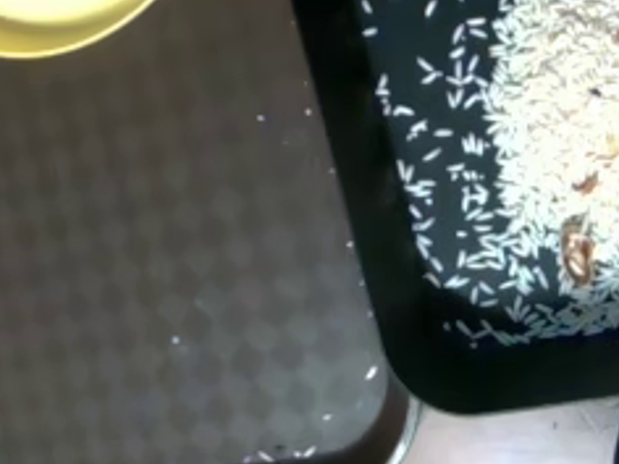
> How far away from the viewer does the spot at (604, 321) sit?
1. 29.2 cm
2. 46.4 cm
1.
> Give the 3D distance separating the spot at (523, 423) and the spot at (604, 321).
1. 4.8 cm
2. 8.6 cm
1.
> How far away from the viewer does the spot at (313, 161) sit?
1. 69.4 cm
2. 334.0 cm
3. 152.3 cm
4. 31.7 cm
4.
